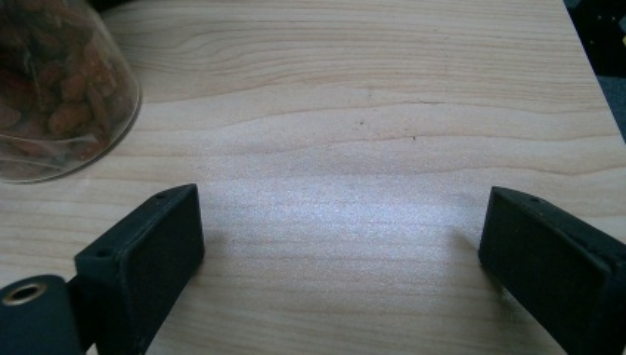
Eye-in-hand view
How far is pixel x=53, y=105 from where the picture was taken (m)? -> 0.138 m
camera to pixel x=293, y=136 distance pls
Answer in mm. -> 163 mm
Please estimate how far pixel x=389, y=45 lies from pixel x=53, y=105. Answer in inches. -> 6.8 in
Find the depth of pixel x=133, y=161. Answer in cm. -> 16.1 cm
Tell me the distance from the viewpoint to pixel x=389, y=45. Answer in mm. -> 191 mm
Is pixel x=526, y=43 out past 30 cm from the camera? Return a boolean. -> false
